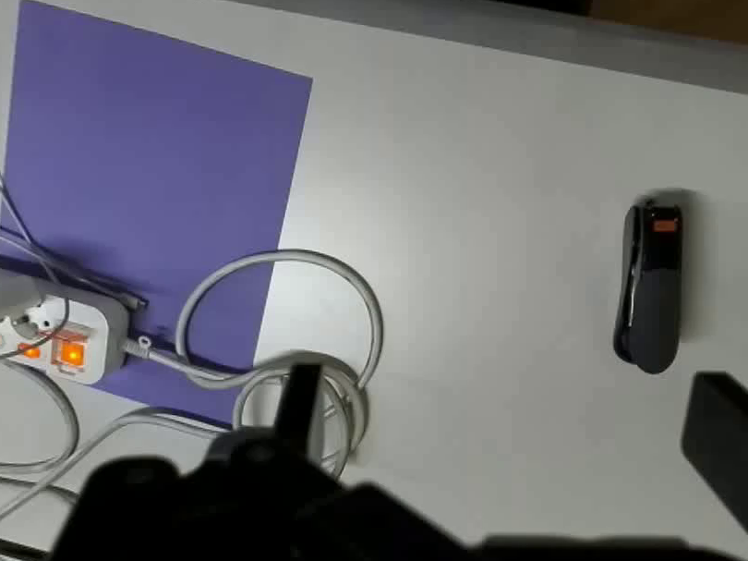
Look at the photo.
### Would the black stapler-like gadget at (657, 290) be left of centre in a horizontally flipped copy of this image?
yes

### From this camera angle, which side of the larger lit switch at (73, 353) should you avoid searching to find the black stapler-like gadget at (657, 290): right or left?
left

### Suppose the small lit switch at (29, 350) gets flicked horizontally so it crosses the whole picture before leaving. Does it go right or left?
right

